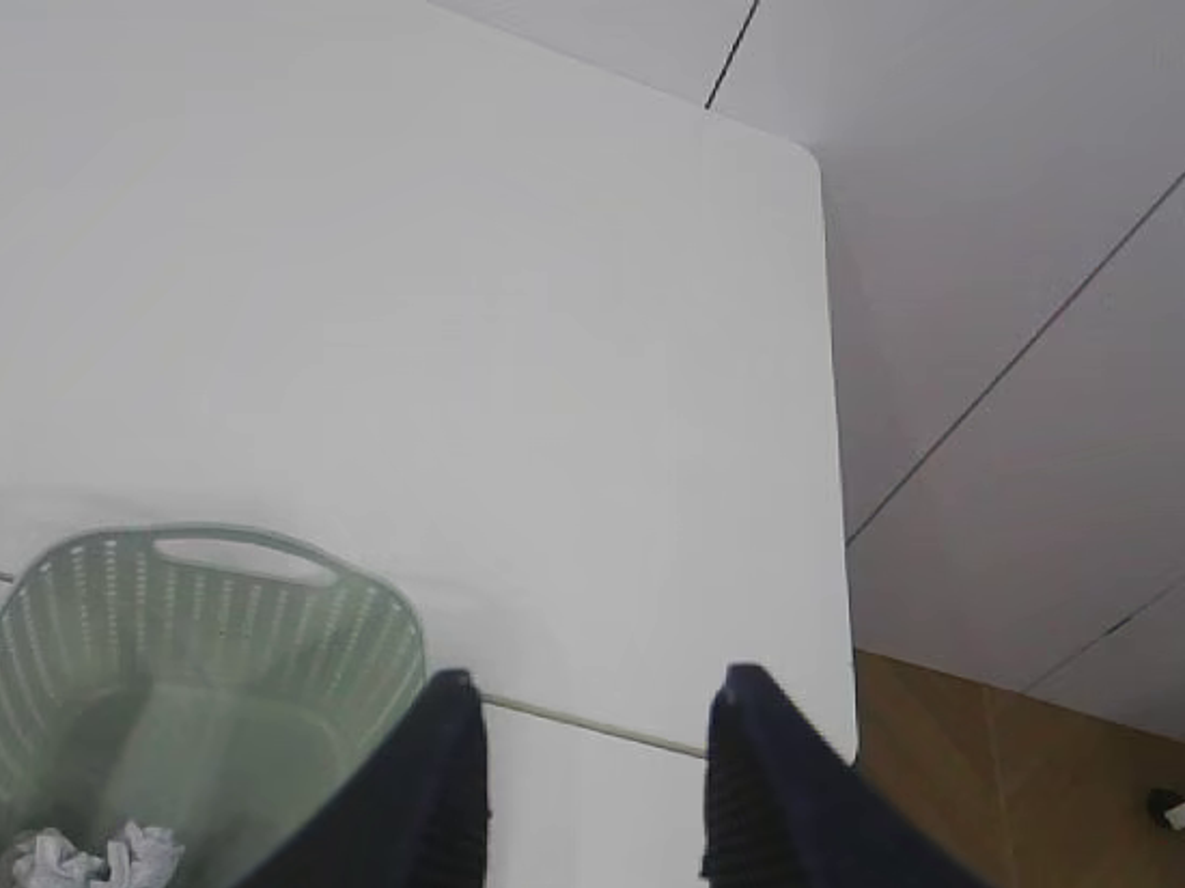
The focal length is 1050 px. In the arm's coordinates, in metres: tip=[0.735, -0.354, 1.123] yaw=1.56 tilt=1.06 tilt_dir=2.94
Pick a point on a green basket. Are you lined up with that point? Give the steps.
Green basket: pixel (160, 680)
Spot straight below the gripper: below the picture
Offset right in the picture ≈ -0.069 m
Offset up in the picture ≈ 0.141 m
Picture right, in the arm's axes = (cos(yaw), sin(yaw)) = (cos(1.56), sin(1.56)) = (0.011, 1.000)
Picture up, in the arm's axes = (-sin(yaw), cos(yaw)) = (-1.000, 0.011)
Move = offset right × picture right + offset up × picture up = -0.069 × (0.011, 1.000) + 0.141 × (-1.000, 0.011) = (-0.142, -0.067) m
Goal = tip + move = (0.735, -0.354) + (-0.142, -0.067) = (0.593, -0.421) m
Distance to move = √((-0.142)² + (-0.067)²) = 0.157 m
Lined up (within 0.02 m)? 0.157 ≥ 0.02, so no
